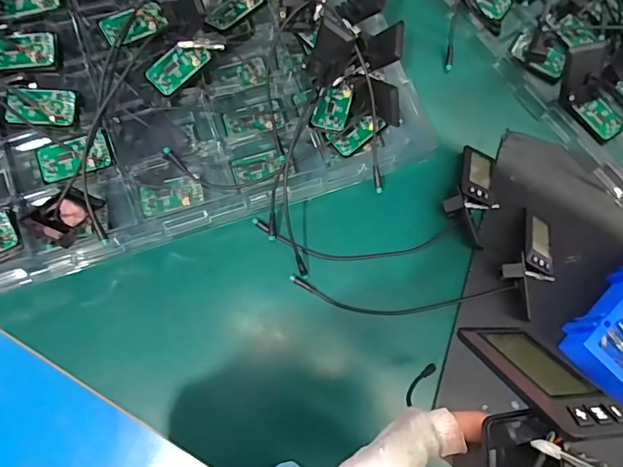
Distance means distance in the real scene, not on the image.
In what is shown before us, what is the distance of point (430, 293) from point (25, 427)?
1.193 meters

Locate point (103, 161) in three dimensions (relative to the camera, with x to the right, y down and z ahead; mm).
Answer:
(-236, -82, 522)

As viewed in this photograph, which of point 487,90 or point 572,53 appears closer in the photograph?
point 572,53

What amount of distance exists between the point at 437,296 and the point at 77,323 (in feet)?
1.419

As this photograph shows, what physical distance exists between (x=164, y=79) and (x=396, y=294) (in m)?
0.379

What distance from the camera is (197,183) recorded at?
573mm

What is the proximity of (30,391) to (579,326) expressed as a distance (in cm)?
134.4

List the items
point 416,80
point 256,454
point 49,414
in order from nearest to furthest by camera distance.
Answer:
point 256,454 < point 416,80 < point 49,414

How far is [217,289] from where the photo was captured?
0.561 meters

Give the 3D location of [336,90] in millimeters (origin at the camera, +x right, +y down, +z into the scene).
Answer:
(31, -178, 575)

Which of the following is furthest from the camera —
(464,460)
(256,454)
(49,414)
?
(49,414)

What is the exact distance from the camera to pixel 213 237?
1.846 ft

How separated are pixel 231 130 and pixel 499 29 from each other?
409mm

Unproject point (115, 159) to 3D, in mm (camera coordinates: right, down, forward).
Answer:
(-223, -84, 526)

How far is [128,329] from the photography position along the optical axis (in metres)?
0.542

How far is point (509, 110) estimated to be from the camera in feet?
2.087

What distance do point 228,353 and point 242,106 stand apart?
0.318m

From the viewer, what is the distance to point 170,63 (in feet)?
1.796

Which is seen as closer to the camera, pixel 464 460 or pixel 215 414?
pixel 464 460

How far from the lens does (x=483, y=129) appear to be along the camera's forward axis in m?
0.633

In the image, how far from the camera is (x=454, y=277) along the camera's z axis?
22.42 inches

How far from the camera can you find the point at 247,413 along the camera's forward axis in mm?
546
